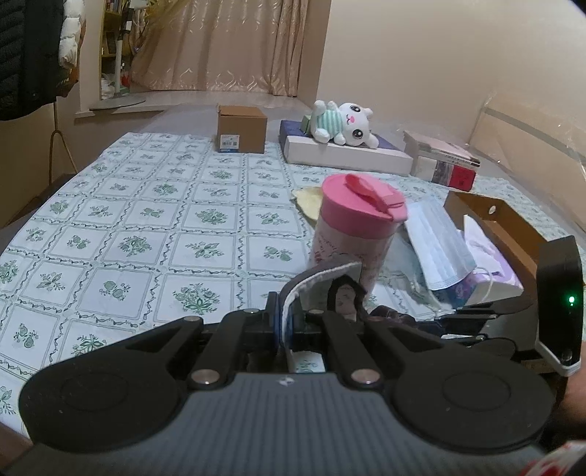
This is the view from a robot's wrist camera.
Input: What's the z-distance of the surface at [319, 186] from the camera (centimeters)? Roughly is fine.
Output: 57 cm
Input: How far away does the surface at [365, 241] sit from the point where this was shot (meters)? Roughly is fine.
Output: 0.25 m
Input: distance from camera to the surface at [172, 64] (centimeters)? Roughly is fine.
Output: 175 cm
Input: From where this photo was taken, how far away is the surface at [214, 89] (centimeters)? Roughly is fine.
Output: 192 cm
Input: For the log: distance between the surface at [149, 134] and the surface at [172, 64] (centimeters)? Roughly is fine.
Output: 154 cm
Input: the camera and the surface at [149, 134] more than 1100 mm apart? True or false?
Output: false
